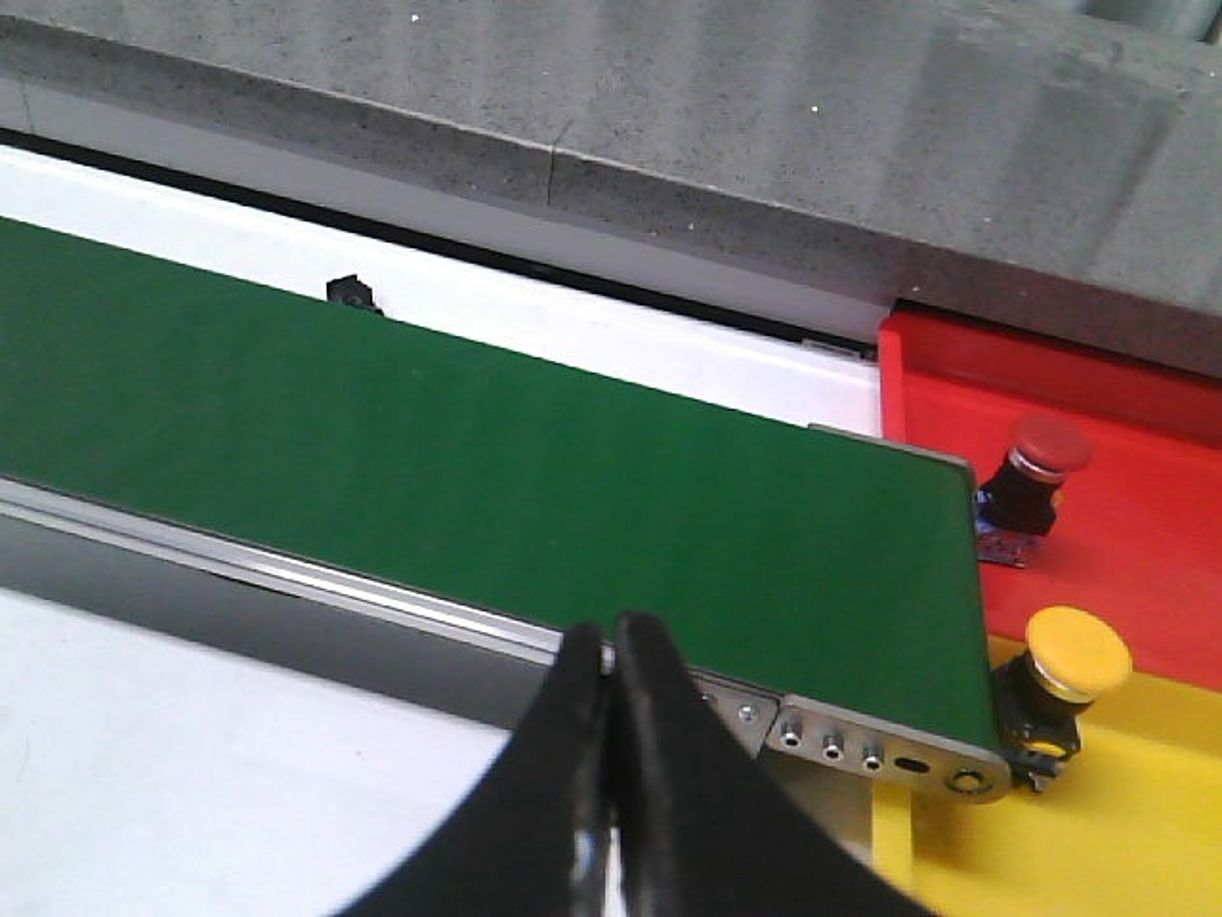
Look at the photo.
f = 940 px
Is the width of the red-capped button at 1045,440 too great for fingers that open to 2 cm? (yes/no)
Yes
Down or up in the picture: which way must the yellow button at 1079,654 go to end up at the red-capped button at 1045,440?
Up
